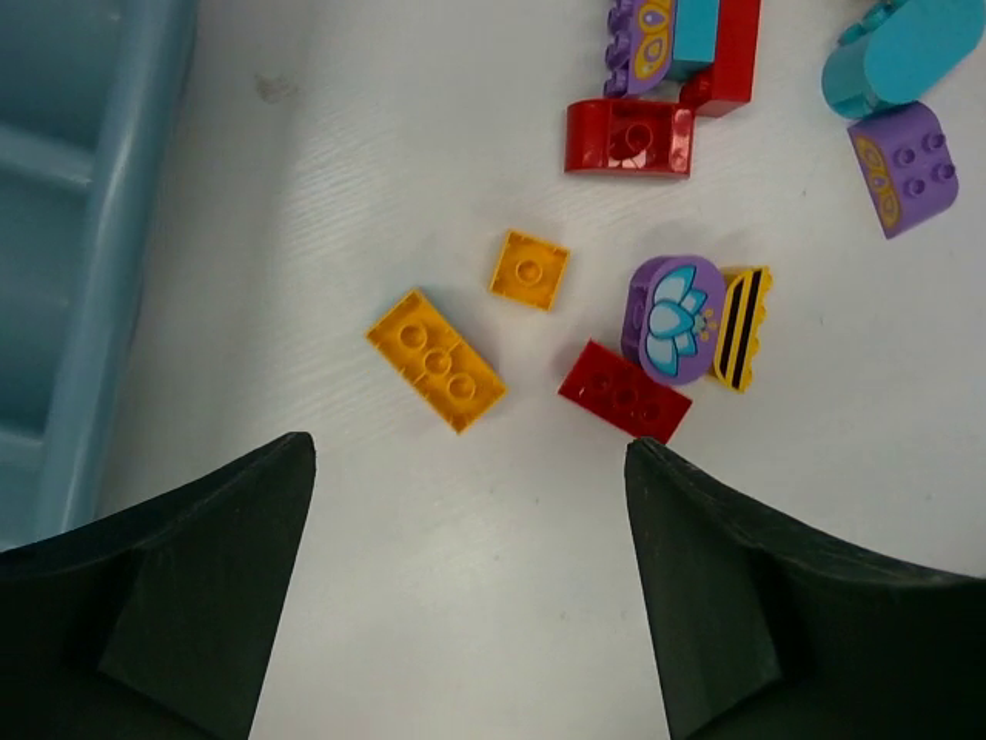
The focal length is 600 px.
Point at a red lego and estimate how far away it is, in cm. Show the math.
Position in the image: (604, 381)
Opposite edges: (610, 423), (640, 369)
Apparent span = √((640 − 610)² + (423 − 369)²) = 62 px
Physical span ≈ 3.1 cm
Distance = focal length × physical span / apparent span = 600 × 3.1 / 62 = 30.0 cm
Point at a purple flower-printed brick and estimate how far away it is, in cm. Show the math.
Position in the image: (902, 150)
Opposite edges: (889, 113), (926, 219)
Apparent span = √((926 − 889)² + (219 − 113)²) = 112 px
Physical span ≈ 5.6 cm
Distance = focal length × physical span / apparent span = 600 × 5.6 / 112 = 30.0 cm
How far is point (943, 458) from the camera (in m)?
0.346
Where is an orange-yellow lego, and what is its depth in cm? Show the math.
Position in the image: (419, 343)
Opposite edges: (389, 310), (485, 411)
Apparent span = √((485 − 389)² + (411 − 310)²) = 139 px
Physical span ≈ 6.3 cm
Distance = focal length × physical span / apparent span = 600 × 6.3 / 139 = 27.2 cm
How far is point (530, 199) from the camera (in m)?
0.301
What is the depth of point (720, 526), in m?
0.089
